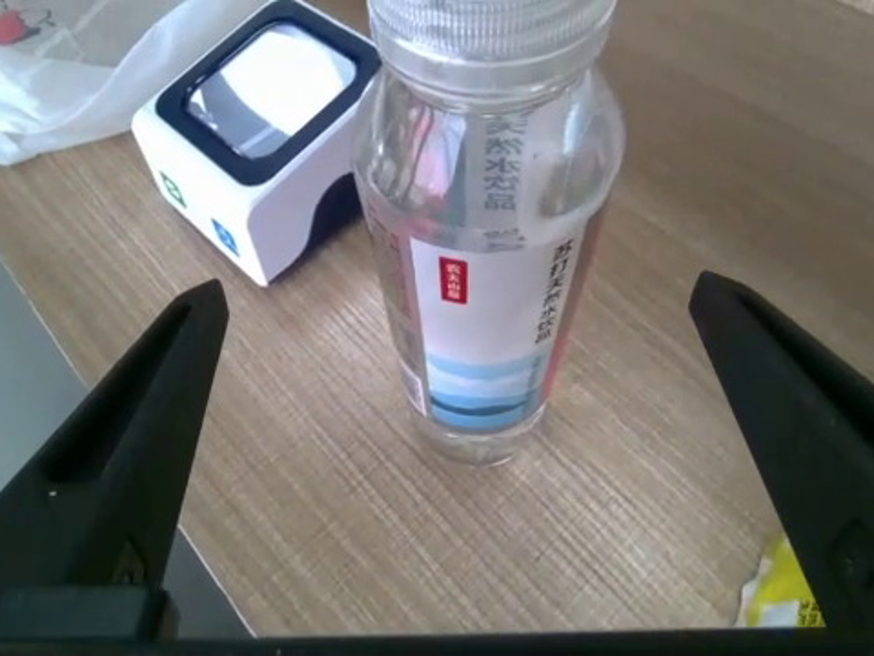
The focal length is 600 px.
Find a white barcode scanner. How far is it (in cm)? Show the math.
Position in the image: (243, 133)
Opposite edges: (209, 51), (351, 220)
Size in pixels = sqrt((351 - 209)^2 + (220 - 51)^2) = 221 px
Physical size: about 10.6 cm
Depth = focal length * physical size / size in pixels = 600 * 10.6 / 221 = 28.8 cm
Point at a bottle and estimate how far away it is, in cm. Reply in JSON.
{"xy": [490, 143], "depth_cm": 9.6}
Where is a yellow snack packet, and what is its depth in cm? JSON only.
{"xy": [778, 602], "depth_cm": 18.7}
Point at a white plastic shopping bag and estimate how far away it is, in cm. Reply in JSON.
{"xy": [4, 81], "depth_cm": 29.8}
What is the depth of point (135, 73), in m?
0.323
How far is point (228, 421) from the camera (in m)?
0.262
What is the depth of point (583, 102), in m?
0.098
